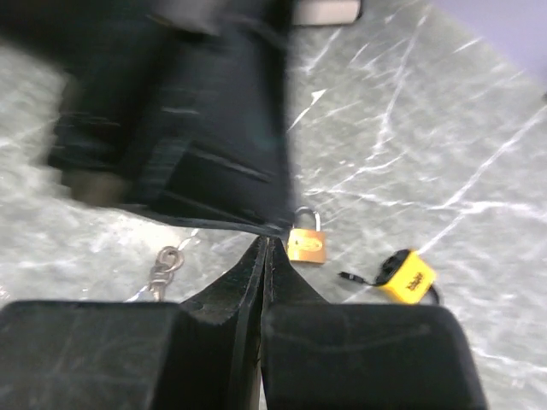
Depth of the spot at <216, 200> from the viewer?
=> That's 4.1 inches.
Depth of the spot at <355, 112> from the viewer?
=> That's 15.9 inches.
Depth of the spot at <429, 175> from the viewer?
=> That's 15.6 inches.
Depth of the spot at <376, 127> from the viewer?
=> That's 15.9 inches.
